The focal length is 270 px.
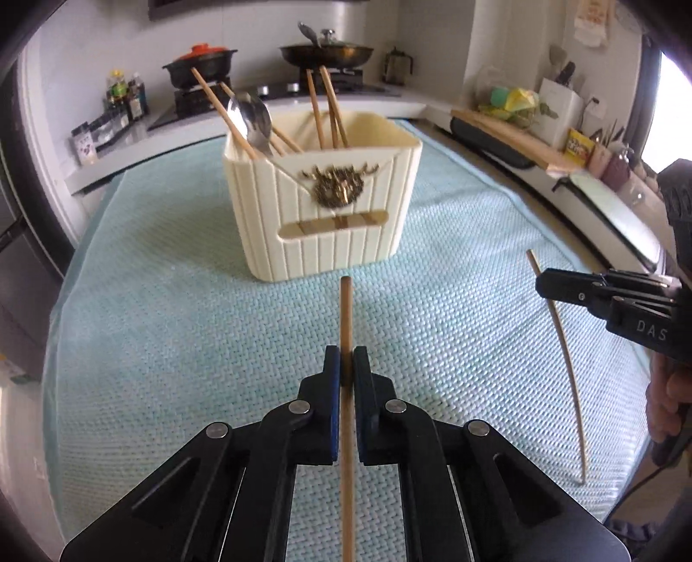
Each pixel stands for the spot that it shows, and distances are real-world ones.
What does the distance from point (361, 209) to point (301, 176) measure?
0.204 ft

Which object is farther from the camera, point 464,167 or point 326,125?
point 464,167

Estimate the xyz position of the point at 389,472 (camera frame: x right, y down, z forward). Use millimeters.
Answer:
(31, 128, 149)

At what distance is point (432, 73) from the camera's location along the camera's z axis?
773 mm

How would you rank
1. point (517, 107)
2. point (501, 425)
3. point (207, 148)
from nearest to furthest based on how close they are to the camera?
1. point (501, 425)
2. point (207, 148)
3. point (517, 107)

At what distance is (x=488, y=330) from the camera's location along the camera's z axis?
0.228m

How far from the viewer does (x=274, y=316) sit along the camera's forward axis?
0.743 feet

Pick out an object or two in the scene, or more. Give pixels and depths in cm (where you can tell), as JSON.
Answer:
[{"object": "wooden chopstick", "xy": [346, 311]}, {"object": "blue-green mat", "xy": [173, 329], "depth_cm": 21.0}, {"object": "cream utensil holder", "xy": [321, 203], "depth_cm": 19.7}, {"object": "wooden cutting board", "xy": [510, 138], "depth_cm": 44.6}, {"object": "lidded pan", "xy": [327, 51]}, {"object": "red-lidded pot", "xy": [200, 64]}]

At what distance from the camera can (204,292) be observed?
23.8 centimetres

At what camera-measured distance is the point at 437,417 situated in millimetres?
174

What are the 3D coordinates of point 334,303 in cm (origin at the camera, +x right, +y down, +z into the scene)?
(-0.8, 1.5, 24.0)

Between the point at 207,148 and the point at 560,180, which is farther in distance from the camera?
the point at 207,148

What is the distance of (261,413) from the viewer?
172 millimetres

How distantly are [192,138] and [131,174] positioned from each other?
0.166 meters

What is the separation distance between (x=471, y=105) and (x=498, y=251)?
793 mm

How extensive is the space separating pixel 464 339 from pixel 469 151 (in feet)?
1.785

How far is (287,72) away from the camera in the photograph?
33.59 inches

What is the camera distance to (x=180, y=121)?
19.09 inches
